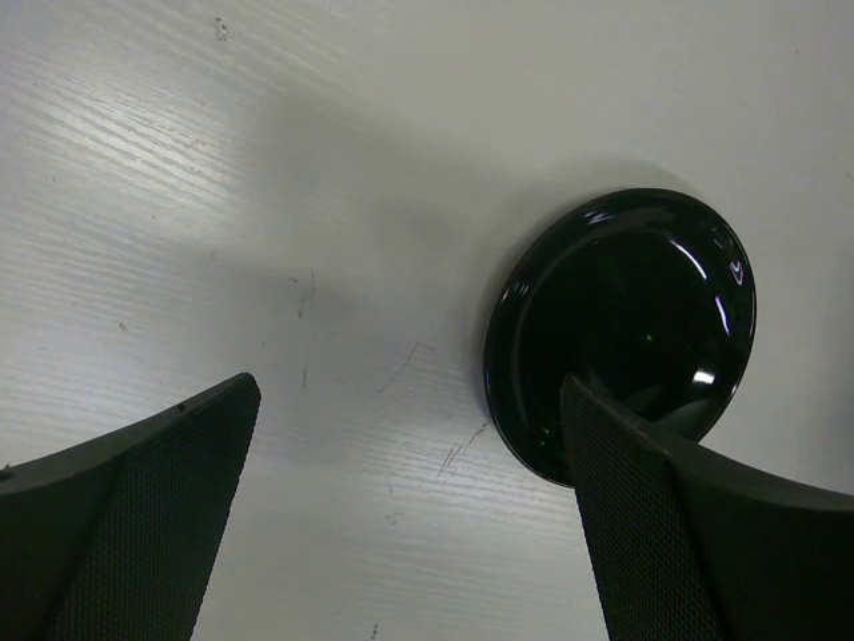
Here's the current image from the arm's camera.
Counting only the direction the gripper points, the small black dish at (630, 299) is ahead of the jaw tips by 8.6 centimeters.
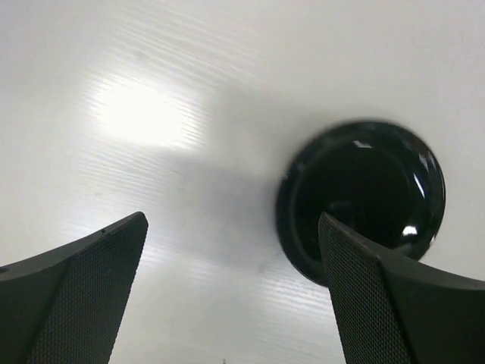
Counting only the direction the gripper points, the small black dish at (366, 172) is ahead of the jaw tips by 8.6 centimeters.
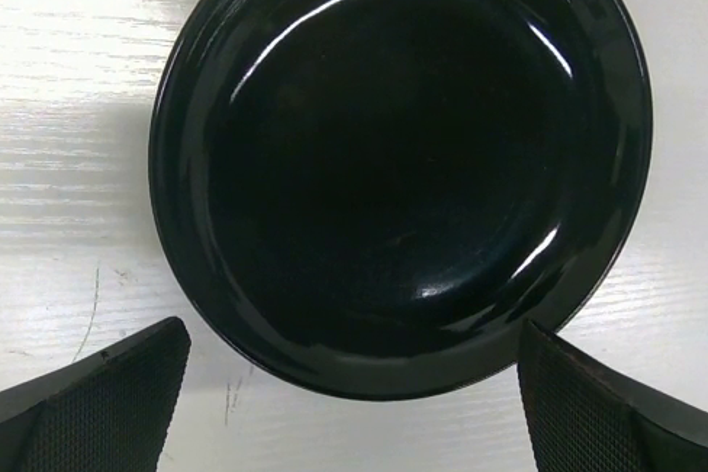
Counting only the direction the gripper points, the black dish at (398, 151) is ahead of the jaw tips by 5.1 centimeters.
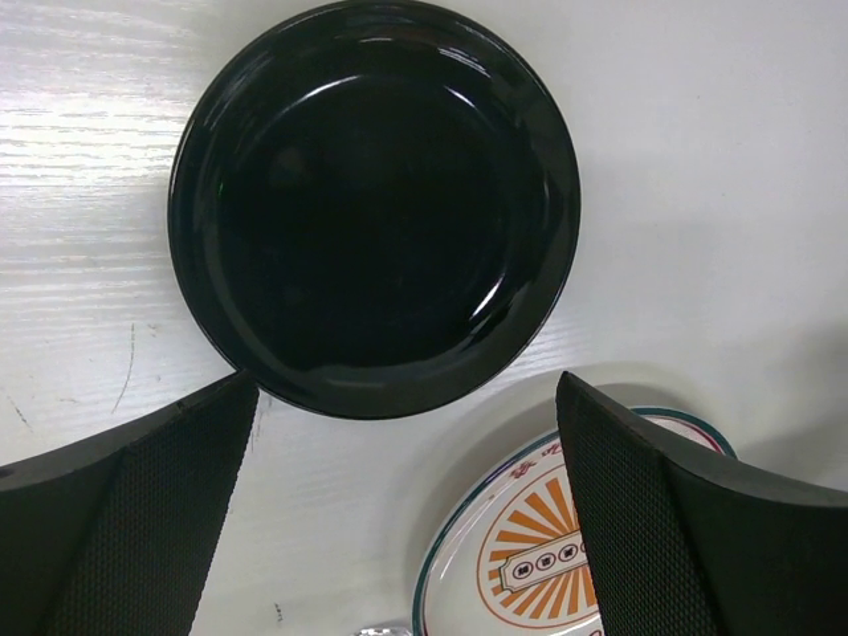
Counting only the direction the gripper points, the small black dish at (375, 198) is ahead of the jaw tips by 7.1 centimeters.
